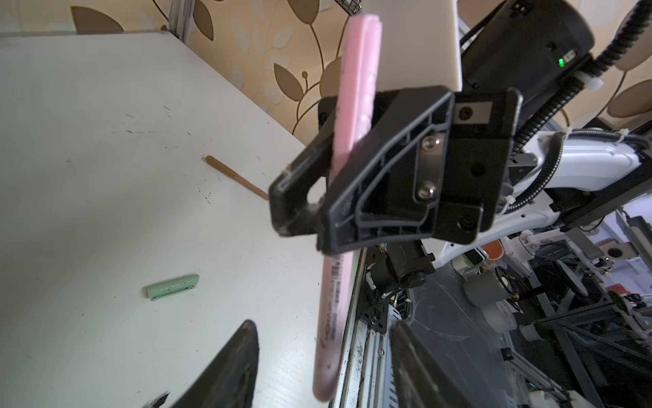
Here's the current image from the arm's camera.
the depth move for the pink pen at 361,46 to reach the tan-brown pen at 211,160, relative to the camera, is farther
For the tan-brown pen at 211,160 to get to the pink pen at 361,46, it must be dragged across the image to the right.
